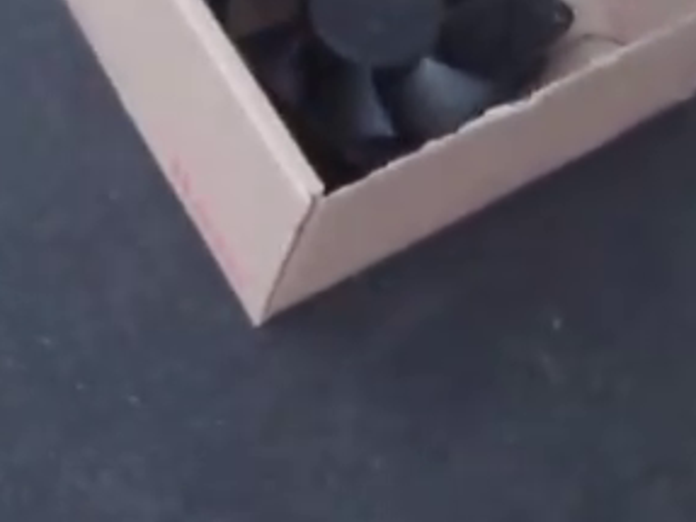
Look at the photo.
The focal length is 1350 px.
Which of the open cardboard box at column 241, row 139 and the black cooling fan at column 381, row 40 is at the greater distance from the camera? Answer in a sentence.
The black cooling fan is further away.
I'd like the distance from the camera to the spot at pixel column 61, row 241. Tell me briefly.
Close to 15.1 inches.
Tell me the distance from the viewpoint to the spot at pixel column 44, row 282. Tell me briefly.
14.9 inches from the camera.
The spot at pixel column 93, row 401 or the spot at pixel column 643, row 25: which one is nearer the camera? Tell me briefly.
Going with the spot at pixel column 93, row 401.
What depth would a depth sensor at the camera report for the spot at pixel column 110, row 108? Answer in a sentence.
The spot at pixel column 110, row 108 sits about 15.9 inches away.
